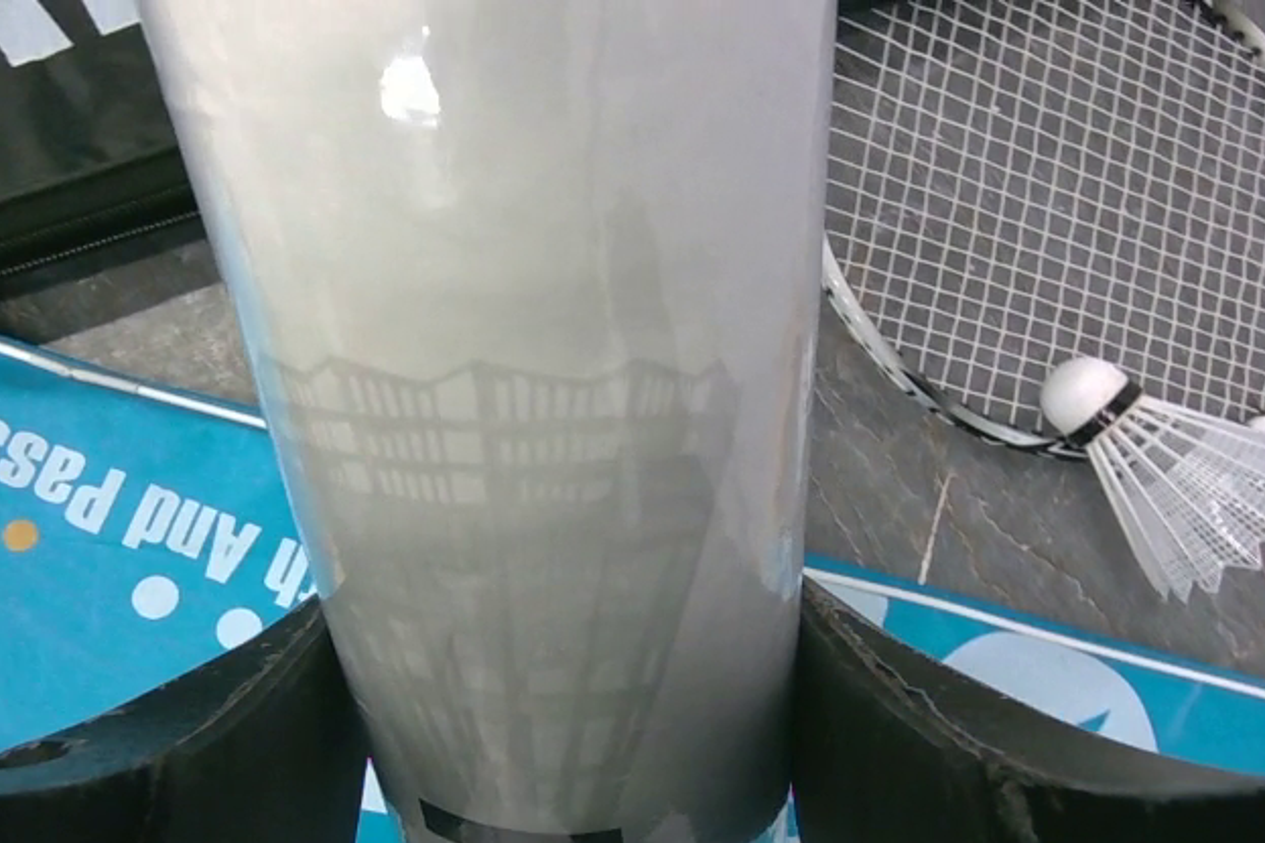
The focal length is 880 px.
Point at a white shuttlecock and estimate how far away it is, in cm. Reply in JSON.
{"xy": [1211, 482], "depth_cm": 26.8}
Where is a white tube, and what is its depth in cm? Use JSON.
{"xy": [512, 177], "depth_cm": 6.2}
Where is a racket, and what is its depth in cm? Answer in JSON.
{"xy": [1091, 202], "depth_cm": 32.2}
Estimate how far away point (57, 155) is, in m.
0.234
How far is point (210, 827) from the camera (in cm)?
7.7
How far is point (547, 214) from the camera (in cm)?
6.4
